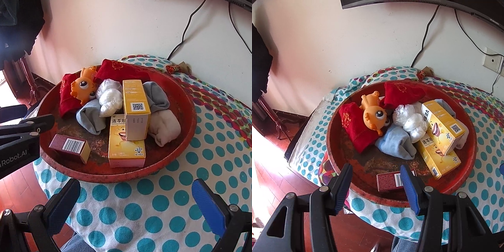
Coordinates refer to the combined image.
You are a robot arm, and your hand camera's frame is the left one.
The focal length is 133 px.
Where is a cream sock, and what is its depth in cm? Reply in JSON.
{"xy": [164, 126], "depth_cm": 19.5}
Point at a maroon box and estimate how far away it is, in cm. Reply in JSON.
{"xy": [69, 148], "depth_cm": 17.9}
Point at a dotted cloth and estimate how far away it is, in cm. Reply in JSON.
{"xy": [158, 210], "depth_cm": 16.5}
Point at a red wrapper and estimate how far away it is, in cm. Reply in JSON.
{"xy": [173, 68], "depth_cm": 37.1}
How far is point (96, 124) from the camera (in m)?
0.210
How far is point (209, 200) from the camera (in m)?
0.076
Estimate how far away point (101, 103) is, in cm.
21.0
